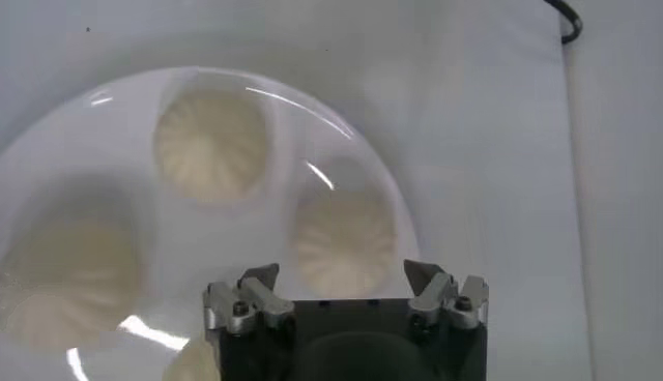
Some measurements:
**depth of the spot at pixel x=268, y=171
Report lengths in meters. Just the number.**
0.276

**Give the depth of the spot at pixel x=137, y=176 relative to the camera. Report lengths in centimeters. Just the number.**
25.6

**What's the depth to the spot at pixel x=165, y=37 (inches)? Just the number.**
11.0

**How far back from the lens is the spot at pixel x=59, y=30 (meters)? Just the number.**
0.265

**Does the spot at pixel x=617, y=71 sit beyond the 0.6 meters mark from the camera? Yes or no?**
no

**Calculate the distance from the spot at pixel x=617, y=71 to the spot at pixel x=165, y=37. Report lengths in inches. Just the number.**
16.1

